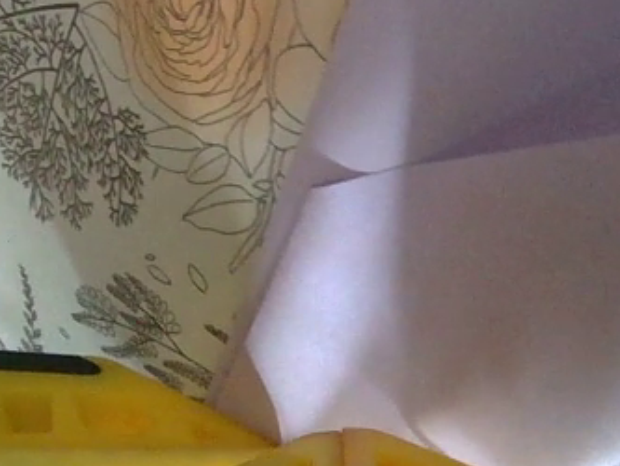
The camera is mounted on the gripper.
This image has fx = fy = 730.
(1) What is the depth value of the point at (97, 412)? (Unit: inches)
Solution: Around 4.8in
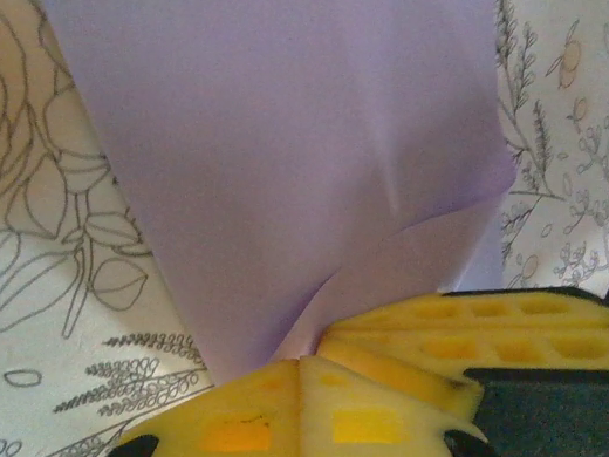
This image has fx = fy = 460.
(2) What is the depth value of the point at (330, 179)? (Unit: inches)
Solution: Around 3.8in
